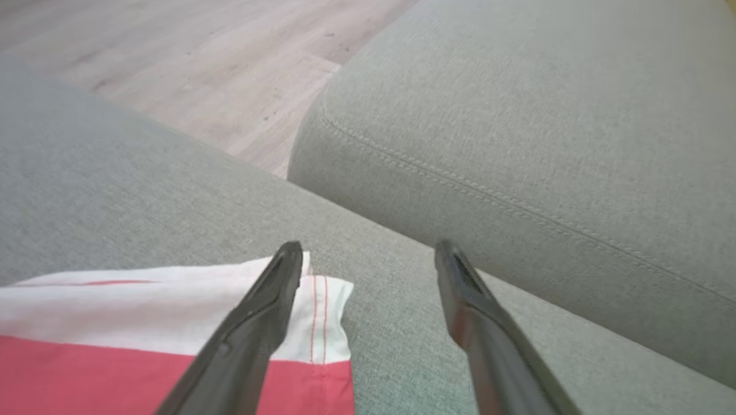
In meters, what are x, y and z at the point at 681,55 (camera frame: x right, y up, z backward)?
(0.382, 0.186, -0.397)

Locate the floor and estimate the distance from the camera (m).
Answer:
(169, 37), 1.052 m

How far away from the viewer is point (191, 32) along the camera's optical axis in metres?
1.080

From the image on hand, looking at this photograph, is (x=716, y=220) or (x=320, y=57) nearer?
(x=716, y=220)

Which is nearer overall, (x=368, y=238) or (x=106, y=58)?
(x=368, y=238)

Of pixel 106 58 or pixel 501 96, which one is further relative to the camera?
pixel 106 58

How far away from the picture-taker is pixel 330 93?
0.339 m

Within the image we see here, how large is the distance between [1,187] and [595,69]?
0.498 m

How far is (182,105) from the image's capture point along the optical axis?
2.771 feet

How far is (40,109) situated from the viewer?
24.3 cm

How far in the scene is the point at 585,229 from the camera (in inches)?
9.97

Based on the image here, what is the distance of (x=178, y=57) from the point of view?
98.0 cm

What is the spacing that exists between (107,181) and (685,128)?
46.7cm

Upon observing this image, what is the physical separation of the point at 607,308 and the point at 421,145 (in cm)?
20.1

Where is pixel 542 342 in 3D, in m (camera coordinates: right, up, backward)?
(0.089, -0.069, -0.164)

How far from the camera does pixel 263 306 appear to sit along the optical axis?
0.077 metres

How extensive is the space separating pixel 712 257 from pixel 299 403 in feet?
1.006

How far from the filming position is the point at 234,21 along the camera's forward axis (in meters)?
1.143
